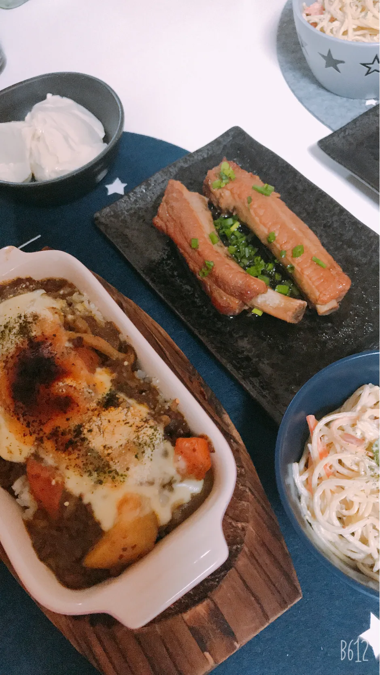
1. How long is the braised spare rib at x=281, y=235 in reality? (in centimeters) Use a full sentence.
A ruler laid along the braised spare rib at x=281, y=235 would read about 12.0 centimeters.
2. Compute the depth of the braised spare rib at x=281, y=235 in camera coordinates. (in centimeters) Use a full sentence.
The camera depth at the braised spare rib at x=281, y=235 is 36.5 centimeters.
